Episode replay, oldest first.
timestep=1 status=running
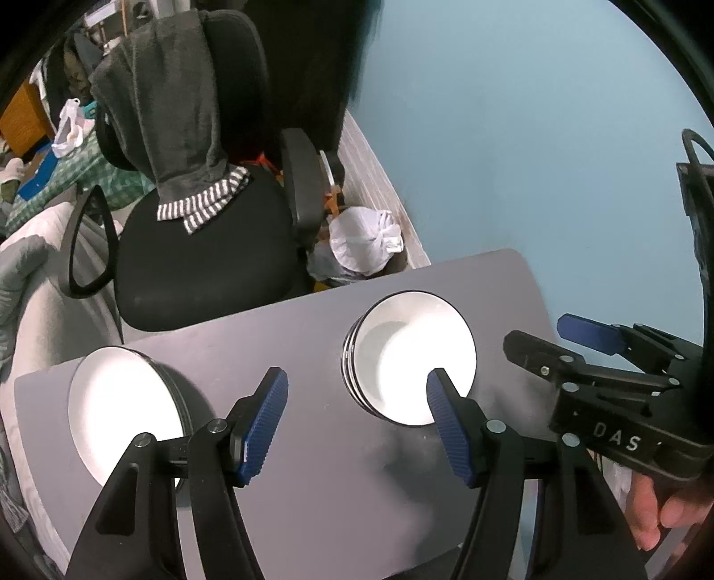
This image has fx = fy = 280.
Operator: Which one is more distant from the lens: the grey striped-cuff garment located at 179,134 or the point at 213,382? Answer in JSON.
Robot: {"answer": "grey striped-cuff garment located at 179,134"}
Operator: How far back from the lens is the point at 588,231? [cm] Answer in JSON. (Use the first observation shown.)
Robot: {"answer_cm": 24.9}
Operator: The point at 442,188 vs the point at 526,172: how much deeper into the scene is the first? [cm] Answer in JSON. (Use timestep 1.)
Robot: {"answer_cm": 20.3}
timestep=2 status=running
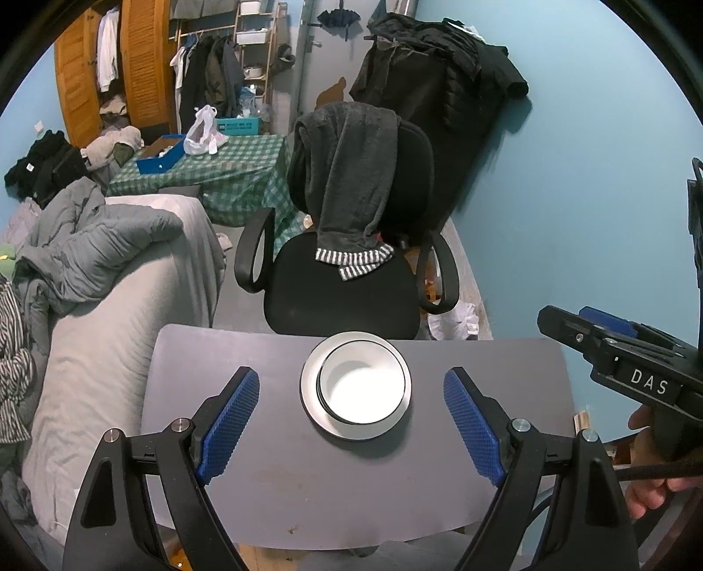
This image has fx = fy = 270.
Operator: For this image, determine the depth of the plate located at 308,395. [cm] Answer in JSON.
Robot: {"answer_cm": 39.9}
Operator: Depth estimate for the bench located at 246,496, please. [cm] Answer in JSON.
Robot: {"answer_cm": 32.1}
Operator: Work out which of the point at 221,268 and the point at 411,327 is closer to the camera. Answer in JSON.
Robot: {"answer": "point at 411,327"}
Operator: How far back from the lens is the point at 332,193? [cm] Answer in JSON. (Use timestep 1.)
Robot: {"answer_cm": 74.7}
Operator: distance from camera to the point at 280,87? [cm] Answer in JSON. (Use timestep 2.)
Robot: {"answer_cm": 162.0}
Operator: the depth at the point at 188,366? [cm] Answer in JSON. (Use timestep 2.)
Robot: {"answer_cm": 40.9}
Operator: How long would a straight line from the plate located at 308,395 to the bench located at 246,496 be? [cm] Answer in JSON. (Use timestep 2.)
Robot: {"answer_cm": 20.7}
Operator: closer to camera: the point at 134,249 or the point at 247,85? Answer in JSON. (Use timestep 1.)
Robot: {"answer": "point at 247,85"}
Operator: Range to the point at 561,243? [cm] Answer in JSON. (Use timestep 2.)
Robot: {"answer_cm": 57.1}
